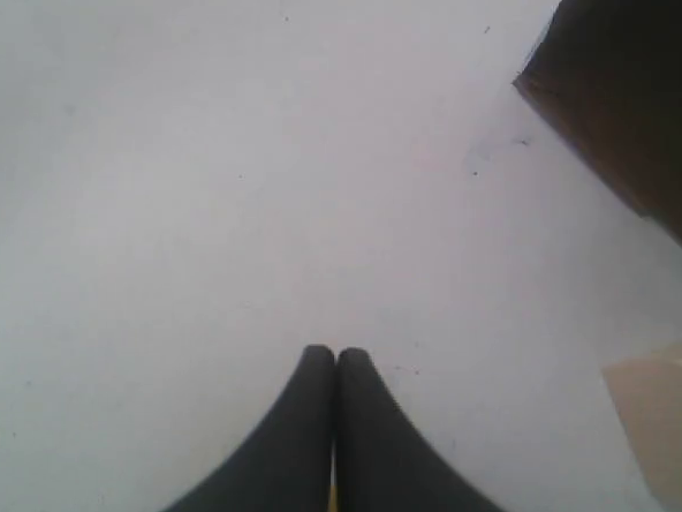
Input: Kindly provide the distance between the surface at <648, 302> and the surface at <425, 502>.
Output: Roughly 26.6 centimetres.
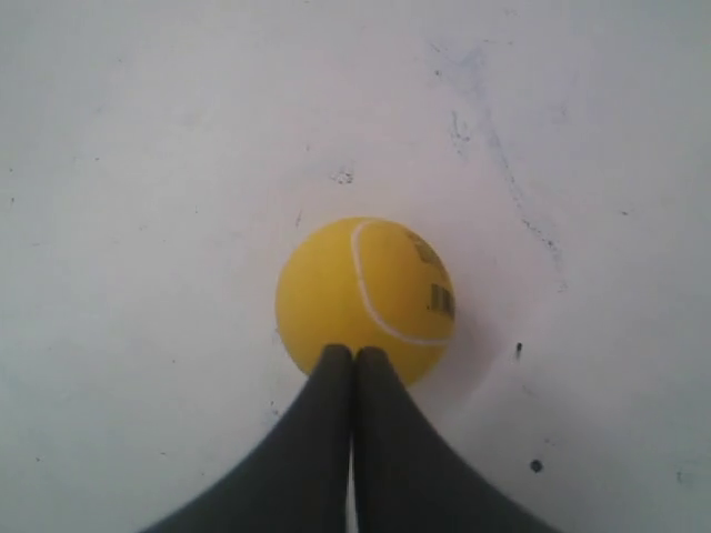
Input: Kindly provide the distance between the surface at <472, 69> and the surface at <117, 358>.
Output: Roughly 18.3 centimetres.
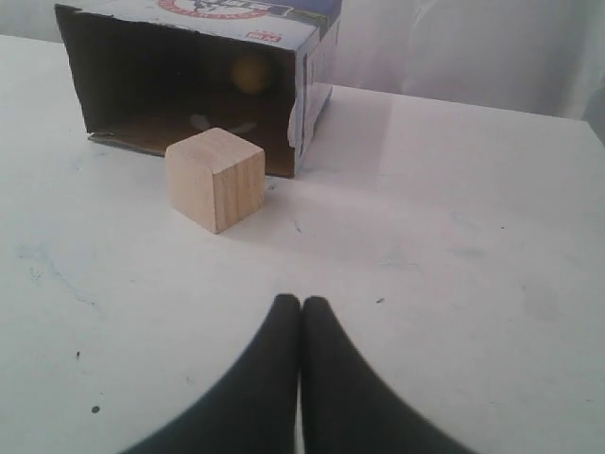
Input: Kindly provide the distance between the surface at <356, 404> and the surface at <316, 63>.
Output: Roughly 45.3 centimetres.
